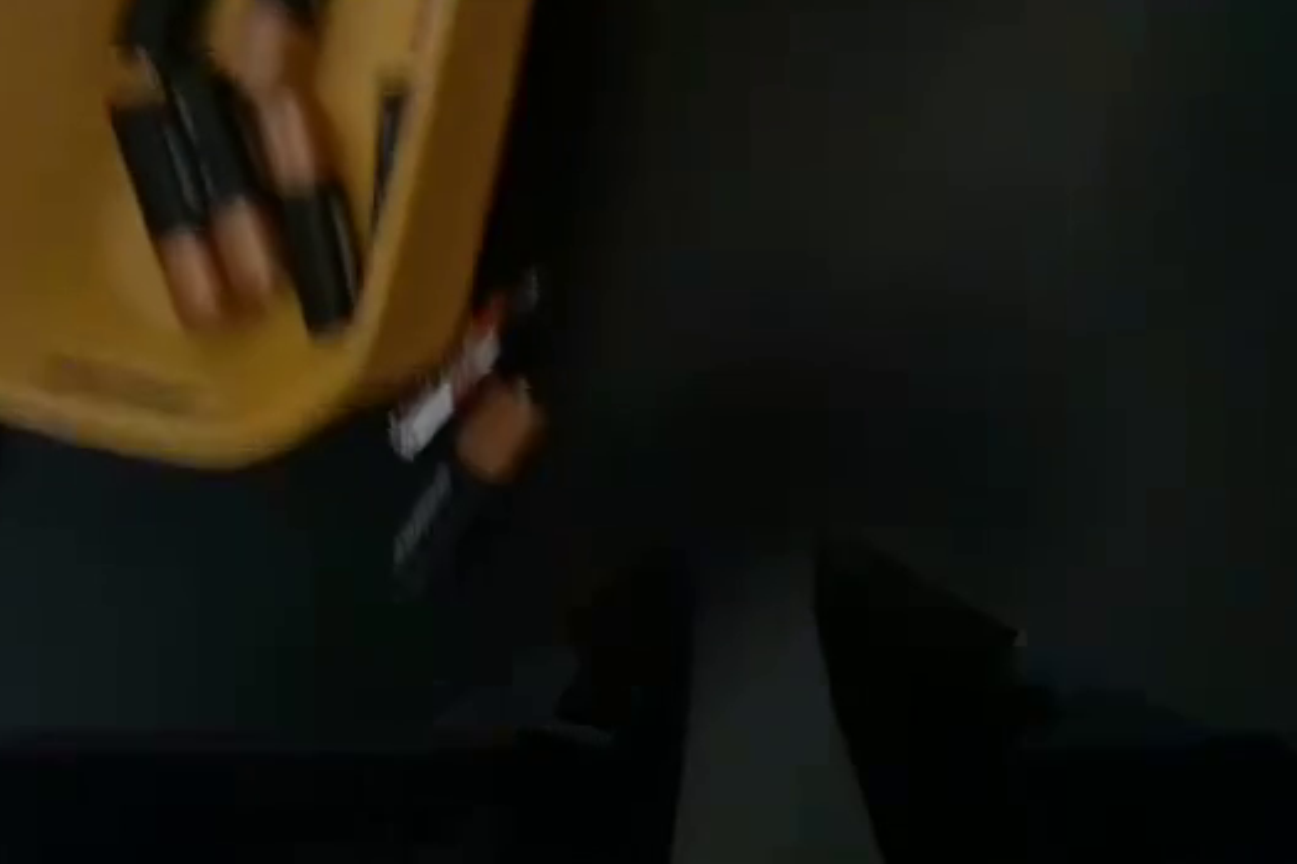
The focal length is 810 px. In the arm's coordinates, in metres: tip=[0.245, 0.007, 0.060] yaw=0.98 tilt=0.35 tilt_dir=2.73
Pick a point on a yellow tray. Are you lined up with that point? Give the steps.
Yellow tray: at (50, 268)
Going straight down, the gripper lands at: (745, 514)
Offset right in the picture ≈ -0.138 m
Offset up in the picture ≈ 0.052 m
Picture right, in the arm's axes = (cos(yaw), sin(yaw)) = (cos(0.98), sin(0.98)) = (0.557, 0.830)
Picture up, in the arm's axes = (-sin(yaw), cos(yaw)) = (-0.830, 0.557)
Move = offset right × picture right + offset up × picture up = -0.138 × (0.557, 0.830) + 0.052 × (-0.830, 0.557) = (-0.120, -0.086) m
New position = tip + move = (0.245, 0.007) + (-0.120, -0.086) = (0.125, -0.079) m
Length of the move = √((-0.120)² + (-0.086)²) = 0.148 m
Lined up (within 0.02 m)? 0.148 ≥ 0.02, so no
